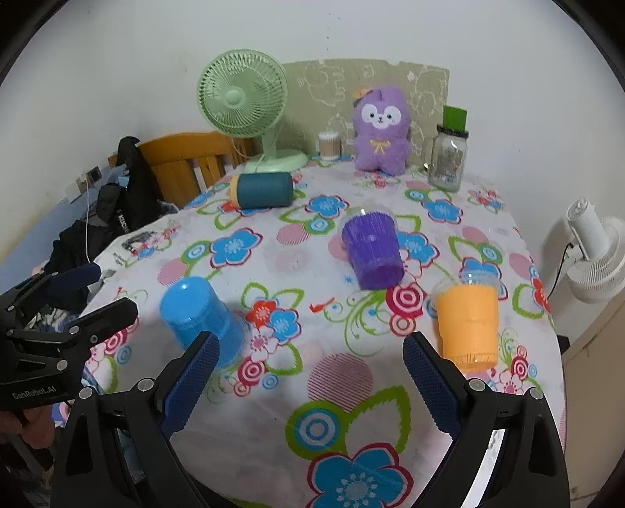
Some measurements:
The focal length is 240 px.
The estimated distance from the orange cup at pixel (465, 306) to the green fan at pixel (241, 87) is 20.5 inches.
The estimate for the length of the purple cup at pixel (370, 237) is 3.4 inches.
